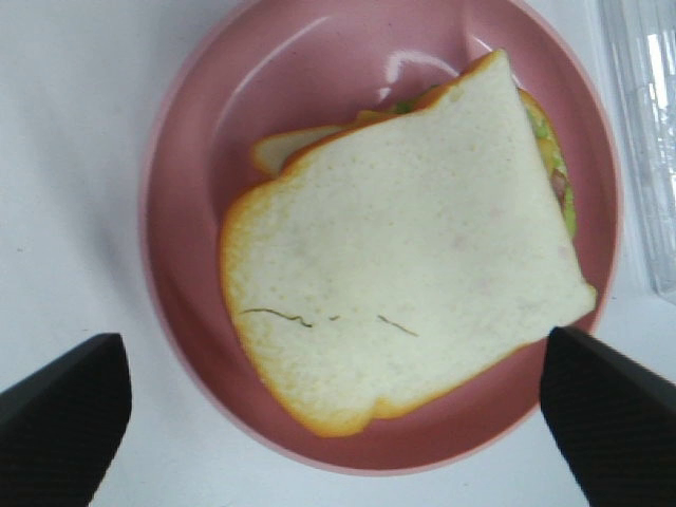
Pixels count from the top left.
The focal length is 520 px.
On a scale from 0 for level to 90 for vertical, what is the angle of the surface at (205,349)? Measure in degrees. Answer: 55
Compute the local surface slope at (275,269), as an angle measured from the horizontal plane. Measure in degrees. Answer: 7
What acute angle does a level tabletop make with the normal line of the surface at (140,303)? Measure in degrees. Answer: 90
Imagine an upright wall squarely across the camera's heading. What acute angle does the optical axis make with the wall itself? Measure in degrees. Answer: 19
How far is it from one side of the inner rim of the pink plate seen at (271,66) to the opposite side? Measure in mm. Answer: 189
